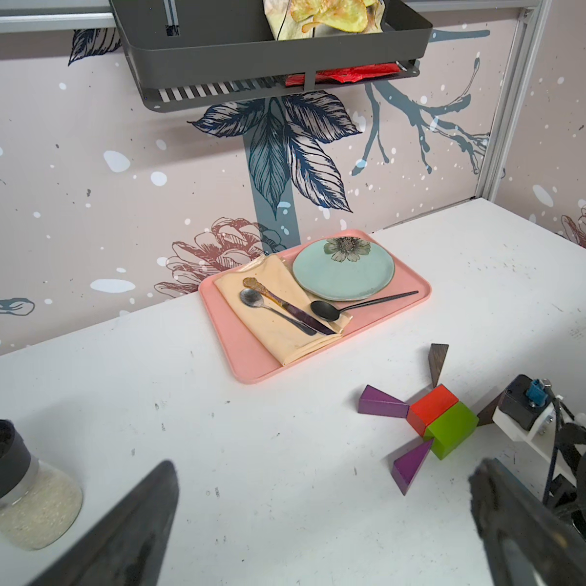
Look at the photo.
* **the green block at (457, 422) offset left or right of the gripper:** right: 16.1 centimeters
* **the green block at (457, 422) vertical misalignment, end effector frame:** down: 22.8 centimeters
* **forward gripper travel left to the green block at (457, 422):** 22.2 centimeters
